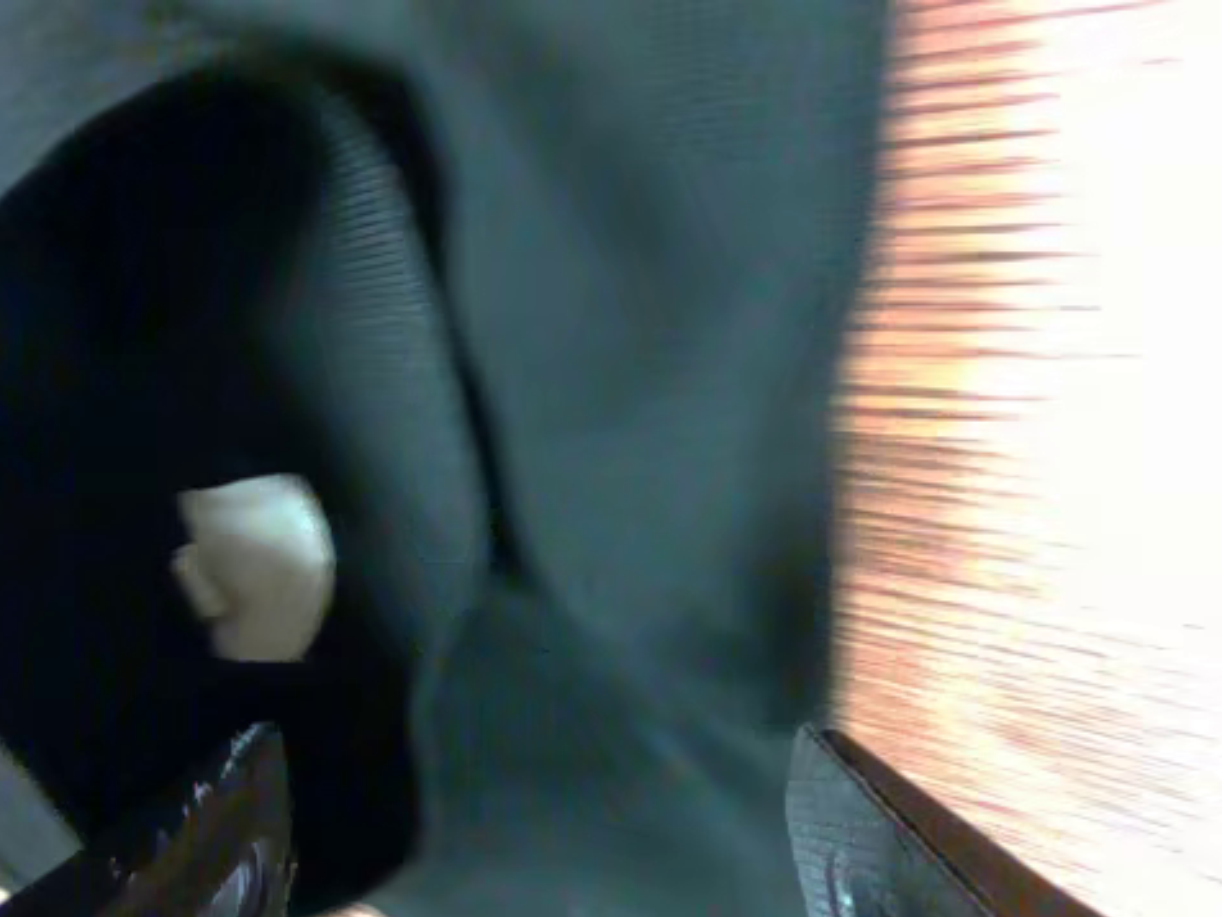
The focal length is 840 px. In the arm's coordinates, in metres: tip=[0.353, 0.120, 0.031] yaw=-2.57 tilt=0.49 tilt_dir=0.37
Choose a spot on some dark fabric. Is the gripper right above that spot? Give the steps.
Dark fabric: at (440, 260)
Going straight down, the gripper lands at: (673, 620)
Offset right in the image ≈ -0.037 m
Offset up in the image ≈ 0.051 m
Image right, in the arm's axes = (cos(yaw), sin(yaw)) = (cos(-2.57), sin(-2.57)) = (-0.841, -0.541)
Image up, in the arm's axes = (-sin(yaw), cos(yaw)) = (0.541, -0.841)
Move = offset right * image right + offset up * image up = -0.037 * (-0.841, -0.541) + 0.051 * (0.541, -0.841) = (0.059, -0.023) m
Goal = tip + move = (0.353, 0.120) + (0.059, -0.023) = (0.412, 0.097) m
Distance to move = sqrt(0.059^2 + (-0.023)^2) = 0.063 m
Lined up (within 0.02 m)? 0.063 >= 0.02, so no
